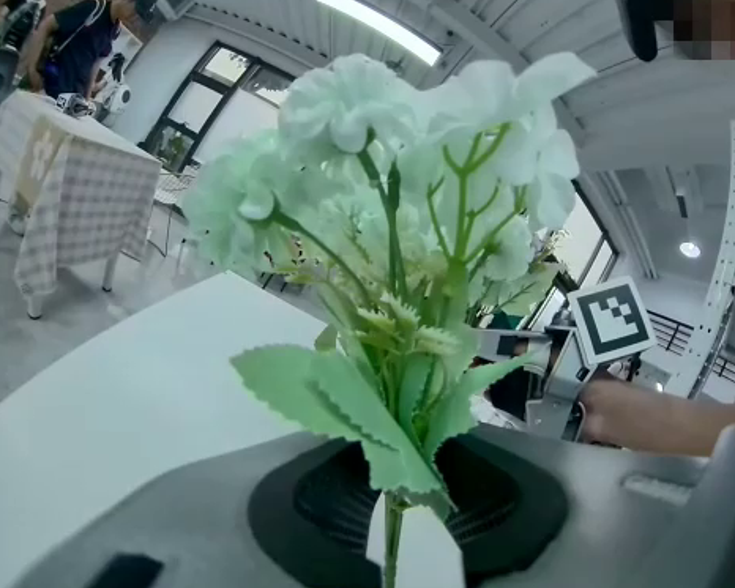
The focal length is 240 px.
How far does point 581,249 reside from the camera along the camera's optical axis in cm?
366.7

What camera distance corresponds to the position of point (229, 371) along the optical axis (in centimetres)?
25.2

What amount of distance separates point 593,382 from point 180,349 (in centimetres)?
41.6

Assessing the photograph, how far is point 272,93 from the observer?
2.732 meters

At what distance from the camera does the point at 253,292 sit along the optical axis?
47.6cm

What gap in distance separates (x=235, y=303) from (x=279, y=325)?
87 mm

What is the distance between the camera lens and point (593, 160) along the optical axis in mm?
1350

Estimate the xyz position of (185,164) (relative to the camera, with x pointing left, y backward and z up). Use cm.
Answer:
(259.2, -275.8, 182.5)

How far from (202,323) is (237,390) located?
0.388 ft

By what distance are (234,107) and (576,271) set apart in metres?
6.555

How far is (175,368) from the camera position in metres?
0.205

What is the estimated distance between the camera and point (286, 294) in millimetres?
2643

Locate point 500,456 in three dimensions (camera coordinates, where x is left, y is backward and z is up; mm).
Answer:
(-44, -64, -55)

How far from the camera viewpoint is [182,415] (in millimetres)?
167

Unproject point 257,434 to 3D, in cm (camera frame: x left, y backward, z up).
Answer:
(10.6, -19.8, -13.2)

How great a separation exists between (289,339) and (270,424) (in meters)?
0.189

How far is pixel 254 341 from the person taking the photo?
334 mm

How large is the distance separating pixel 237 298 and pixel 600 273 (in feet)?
20.419
